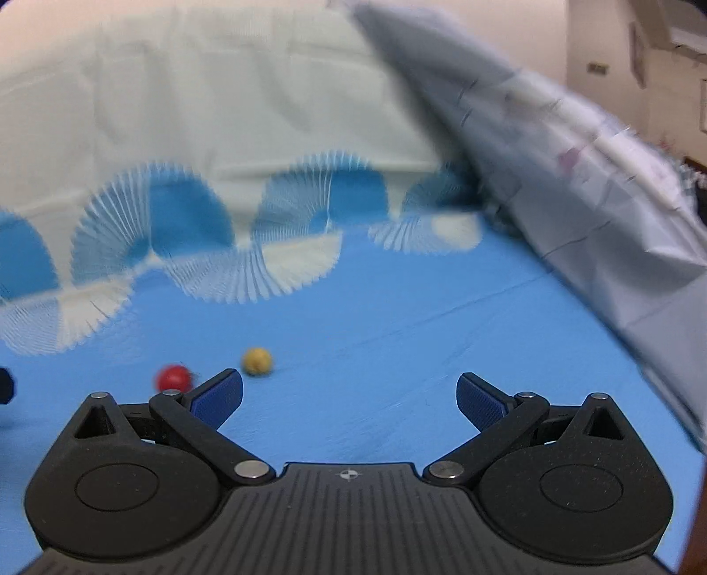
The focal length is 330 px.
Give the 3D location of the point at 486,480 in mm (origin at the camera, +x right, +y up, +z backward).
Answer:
(26, -35, -52)

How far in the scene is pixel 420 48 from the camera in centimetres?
48.1

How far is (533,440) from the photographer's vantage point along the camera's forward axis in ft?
0.251

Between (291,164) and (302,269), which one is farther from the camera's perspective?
(291,164)

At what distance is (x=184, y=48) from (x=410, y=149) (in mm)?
450

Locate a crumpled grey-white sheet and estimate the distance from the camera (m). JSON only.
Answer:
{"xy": [575, 177], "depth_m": 0.399}

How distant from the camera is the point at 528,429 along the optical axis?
0.070 metres

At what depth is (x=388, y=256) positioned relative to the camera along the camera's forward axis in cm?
49.2

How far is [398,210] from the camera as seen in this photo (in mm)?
644

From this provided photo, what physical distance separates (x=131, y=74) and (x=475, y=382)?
55.9cm

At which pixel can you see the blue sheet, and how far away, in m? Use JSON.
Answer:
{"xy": [442, 331], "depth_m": 0.355}

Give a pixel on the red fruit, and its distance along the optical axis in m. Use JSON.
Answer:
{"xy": [173, 376], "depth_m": 0.252}

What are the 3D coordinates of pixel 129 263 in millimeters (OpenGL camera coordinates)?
(-333, 48, -415)

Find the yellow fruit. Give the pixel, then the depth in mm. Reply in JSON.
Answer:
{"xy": [256, 360], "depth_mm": 285}

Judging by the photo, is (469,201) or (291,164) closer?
(291,164)

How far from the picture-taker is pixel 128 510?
0.123ft

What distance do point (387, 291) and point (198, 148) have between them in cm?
34.4

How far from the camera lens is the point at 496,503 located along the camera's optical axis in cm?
4.5

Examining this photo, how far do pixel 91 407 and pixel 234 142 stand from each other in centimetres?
46.8

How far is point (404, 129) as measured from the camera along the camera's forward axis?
57.2 cm

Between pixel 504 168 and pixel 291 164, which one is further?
pixel 504 168
